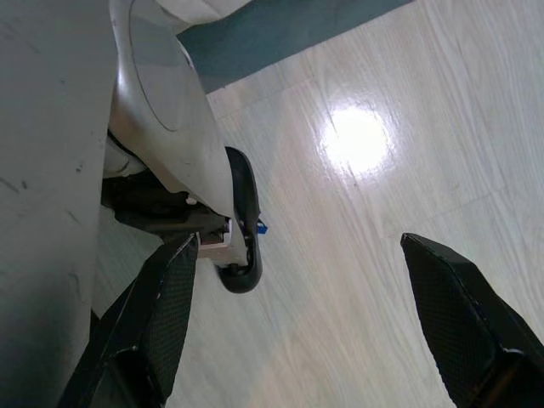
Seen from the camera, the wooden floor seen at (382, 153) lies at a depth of 48.8 centimeters.
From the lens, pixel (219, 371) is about 51.8 centimeters away.
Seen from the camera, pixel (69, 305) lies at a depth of 8.3 centimeters.
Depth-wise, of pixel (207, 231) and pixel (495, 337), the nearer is pixel (495, 337).
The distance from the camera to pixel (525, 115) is 47.6 centimeters.
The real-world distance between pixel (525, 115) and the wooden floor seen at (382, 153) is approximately 20.3 centimeters.
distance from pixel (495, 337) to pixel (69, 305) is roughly 9.4 centimeters
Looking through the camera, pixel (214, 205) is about 24.3 centimeters away.
